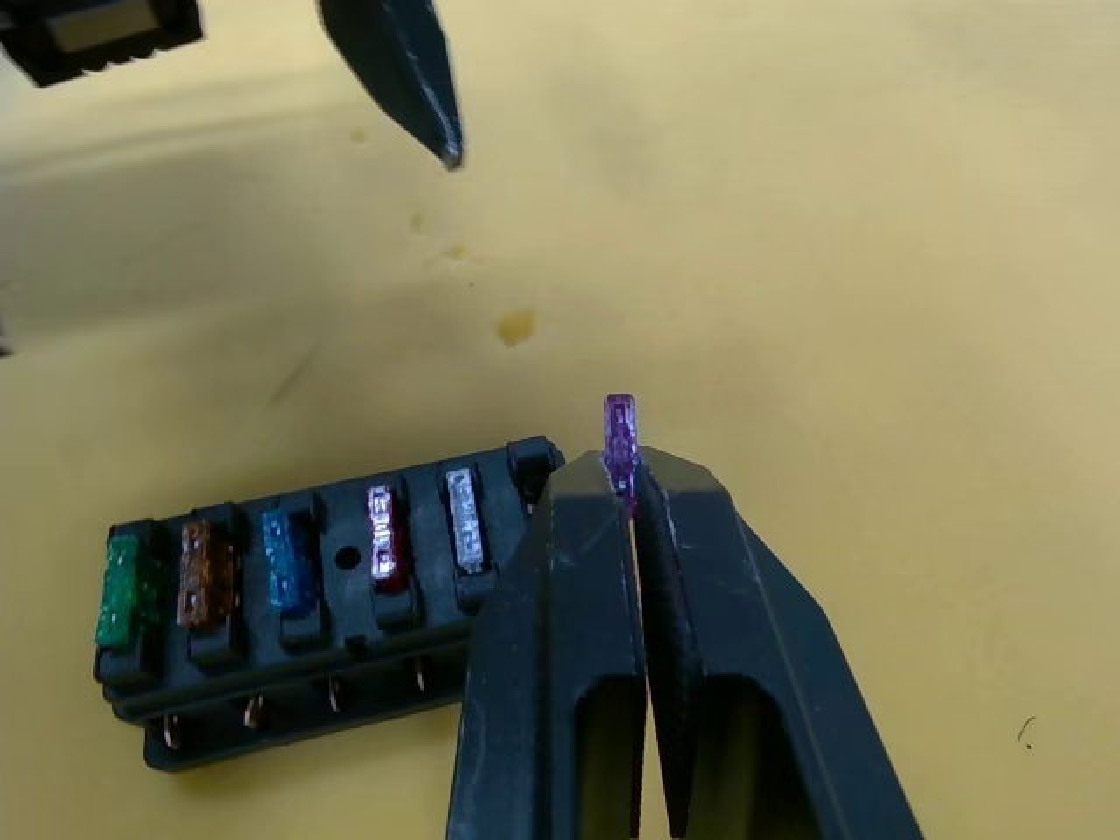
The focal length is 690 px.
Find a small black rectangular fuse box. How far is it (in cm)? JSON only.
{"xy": [289, 616], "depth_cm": 11.8}
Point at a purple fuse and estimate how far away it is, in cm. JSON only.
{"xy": [620, 410], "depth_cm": 10.5}
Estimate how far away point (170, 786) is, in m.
0.134
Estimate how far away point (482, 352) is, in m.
0.187
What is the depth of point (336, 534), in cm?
12.9
